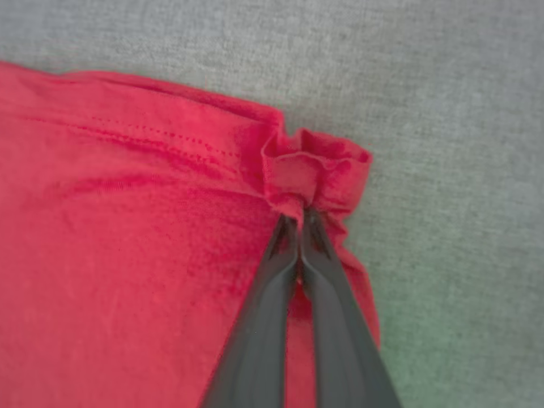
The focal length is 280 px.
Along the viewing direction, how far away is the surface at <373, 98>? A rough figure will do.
4 inches.

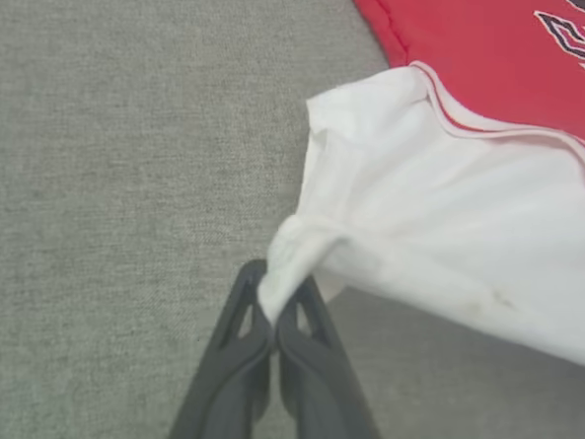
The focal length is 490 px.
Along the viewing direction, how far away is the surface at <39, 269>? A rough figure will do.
6 inches.

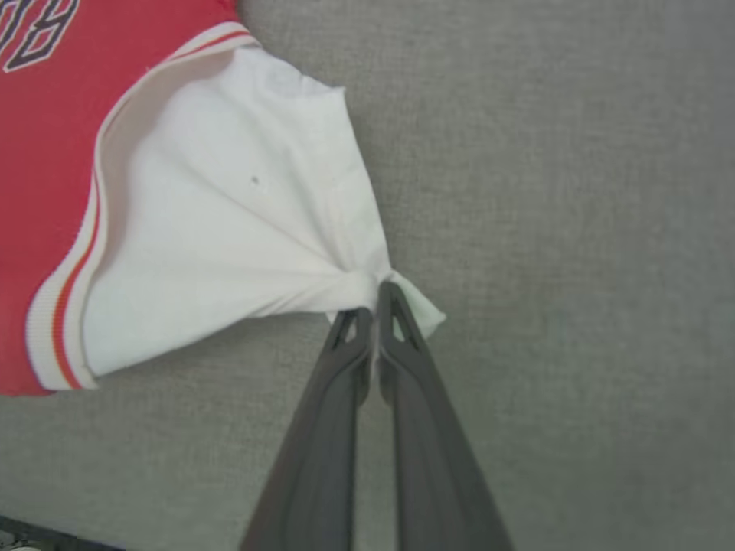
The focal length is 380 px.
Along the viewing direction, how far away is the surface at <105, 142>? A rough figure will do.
6 inches.

